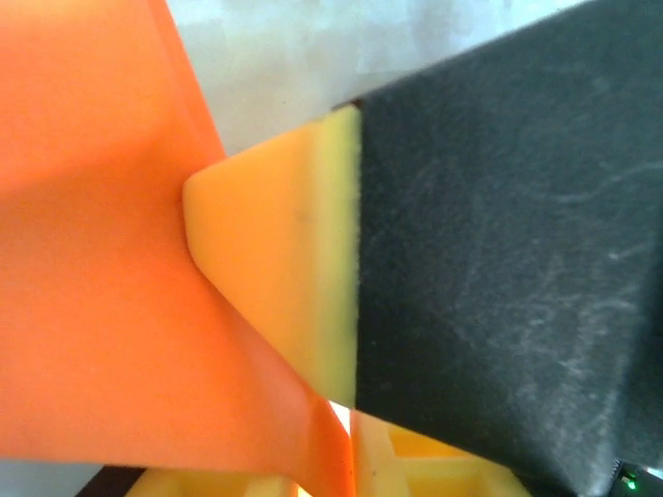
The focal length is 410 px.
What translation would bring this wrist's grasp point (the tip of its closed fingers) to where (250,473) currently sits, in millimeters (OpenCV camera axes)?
(-12, -2, -35)

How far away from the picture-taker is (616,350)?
0.117 feet

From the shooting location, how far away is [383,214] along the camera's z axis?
0.041 m

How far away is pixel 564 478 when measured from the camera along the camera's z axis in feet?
0.142

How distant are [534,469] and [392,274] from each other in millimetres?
27

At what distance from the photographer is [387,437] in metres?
0.067

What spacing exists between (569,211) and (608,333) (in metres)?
0.012

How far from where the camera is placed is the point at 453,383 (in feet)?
0.143

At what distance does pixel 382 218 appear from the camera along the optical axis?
41 mm

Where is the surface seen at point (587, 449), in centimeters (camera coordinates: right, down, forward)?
(2.6, 2.0, 4.0)

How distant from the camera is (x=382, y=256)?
0.138 ft

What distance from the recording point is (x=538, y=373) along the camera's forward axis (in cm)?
4.0

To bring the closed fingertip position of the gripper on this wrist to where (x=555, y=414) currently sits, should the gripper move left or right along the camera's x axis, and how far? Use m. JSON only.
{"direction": "right", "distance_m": 0.022}

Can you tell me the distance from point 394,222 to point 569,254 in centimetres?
1.6

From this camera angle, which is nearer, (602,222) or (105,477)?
(602,222)

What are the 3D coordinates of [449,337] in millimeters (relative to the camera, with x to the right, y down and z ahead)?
(13, 9, 42)

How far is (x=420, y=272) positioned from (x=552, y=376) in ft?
0.053

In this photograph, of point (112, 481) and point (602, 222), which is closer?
point (602, 222)

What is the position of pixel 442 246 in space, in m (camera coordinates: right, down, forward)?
(0.011, 0.000, 0.039)

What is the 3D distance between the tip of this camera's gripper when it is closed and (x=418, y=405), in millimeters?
51

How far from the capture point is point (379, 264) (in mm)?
42
